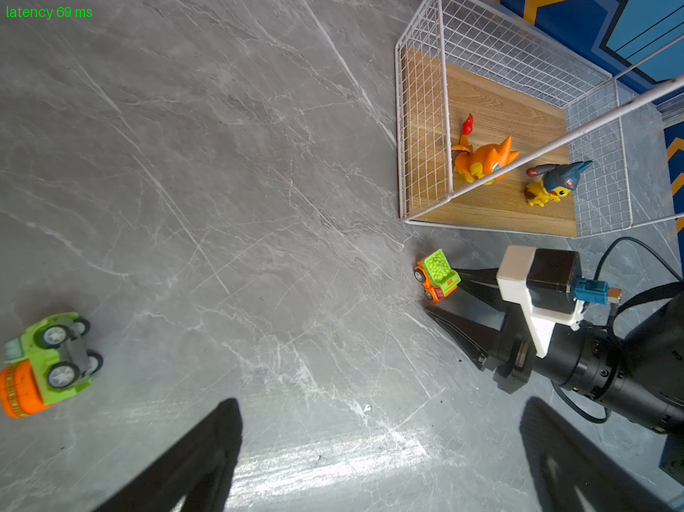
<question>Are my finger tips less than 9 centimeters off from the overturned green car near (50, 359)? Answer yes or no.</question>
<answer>no</answer>
